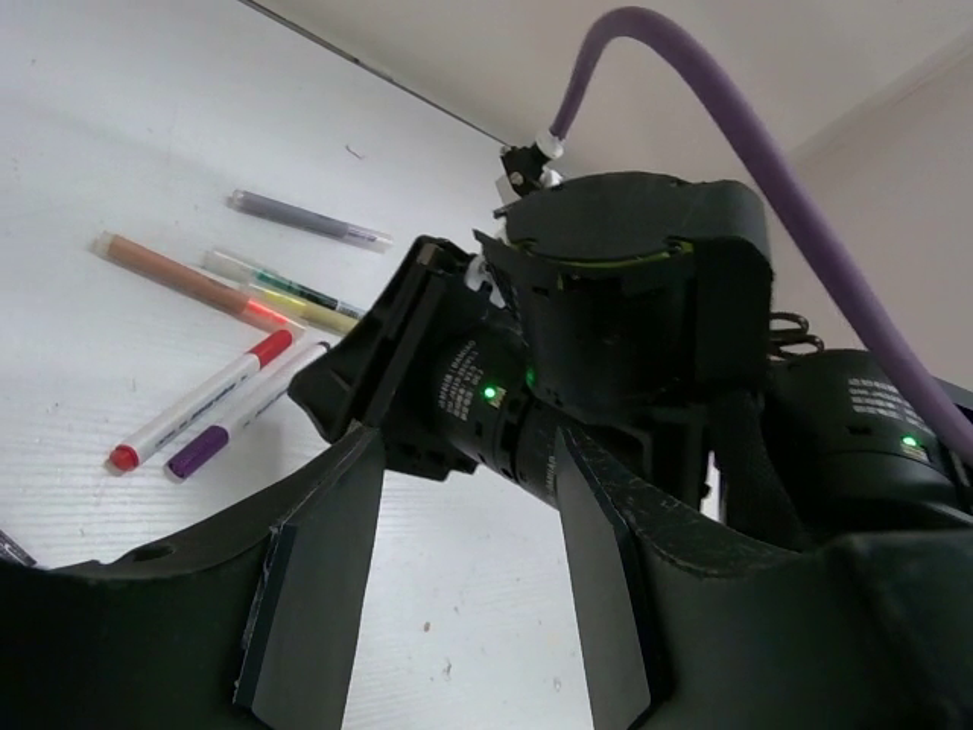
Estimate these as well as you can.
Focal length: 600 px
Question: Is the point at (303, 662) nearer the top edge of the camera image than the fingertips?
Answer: no

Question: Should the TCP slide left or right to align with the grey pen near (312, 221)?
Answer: left

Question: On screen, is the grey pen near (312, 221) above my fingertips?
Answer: yes

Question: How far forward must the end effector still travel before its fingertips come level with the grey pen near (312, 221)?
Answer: 26.5 centimeters

